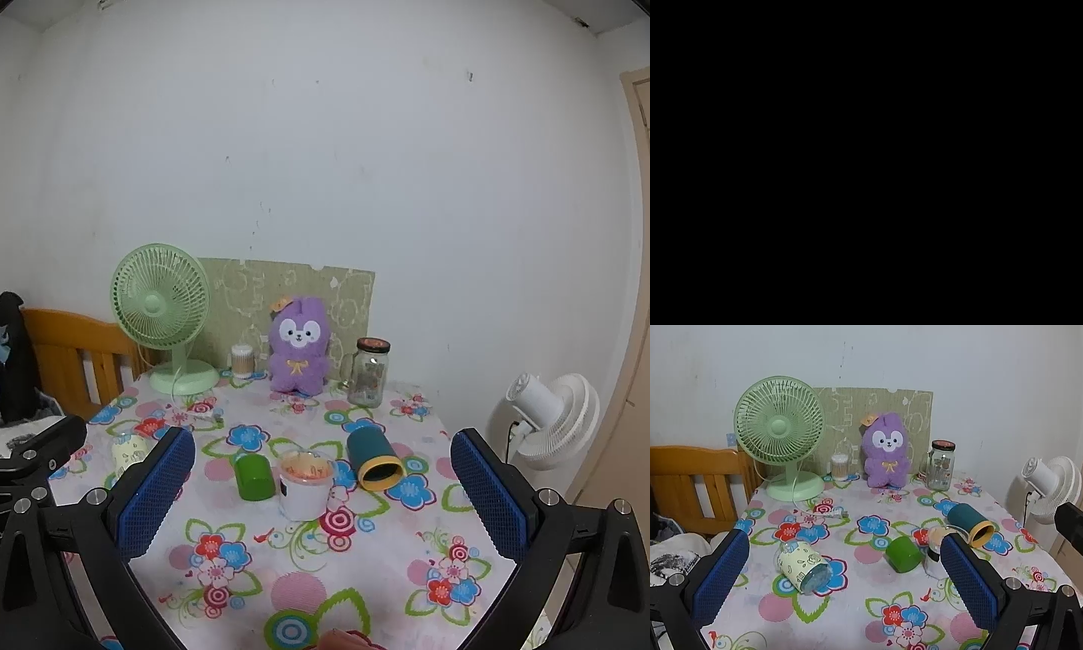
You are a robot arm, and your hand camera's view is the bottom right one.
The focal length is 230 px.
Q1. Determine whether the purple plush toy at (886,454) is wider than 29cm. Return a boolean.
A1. False

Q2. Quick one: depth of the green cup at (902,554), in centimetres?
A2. 35.5cm

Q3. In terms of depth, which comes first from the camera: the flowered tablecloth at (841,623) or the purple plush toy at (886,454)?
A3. The flowered tablecloth

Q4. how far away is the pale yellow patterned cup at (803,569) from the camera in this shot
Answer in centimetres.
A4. 30.9cm

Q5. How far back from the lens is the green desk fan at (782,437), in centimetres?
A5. 50.3cm

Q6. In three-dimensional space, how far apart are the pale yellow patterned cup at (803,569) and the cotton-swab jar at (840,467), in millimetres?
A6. 433mm

